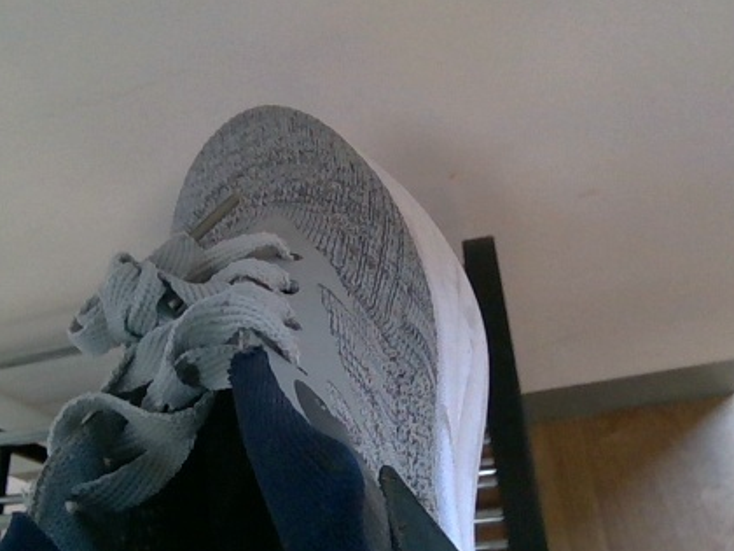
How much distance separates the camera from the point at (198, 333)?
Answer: 9.6 cm
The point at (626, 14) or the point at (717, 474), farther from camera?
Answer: the point at (717, 474)
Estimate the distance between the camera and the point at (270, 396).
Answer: 8.5 cm
